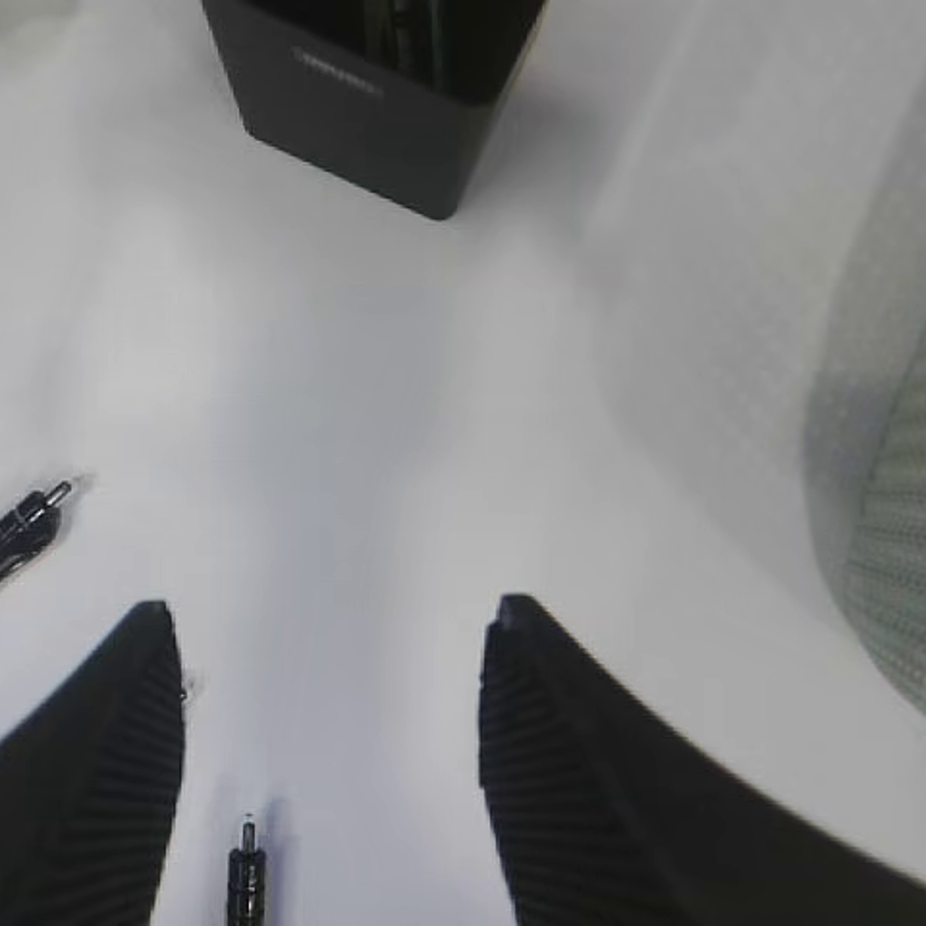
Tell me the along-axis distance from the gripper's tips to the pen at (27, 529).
0.159 meters.
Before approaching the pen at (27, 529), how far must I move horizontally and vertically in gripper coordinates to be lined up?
0.091 meters left, 0.078 meters down.
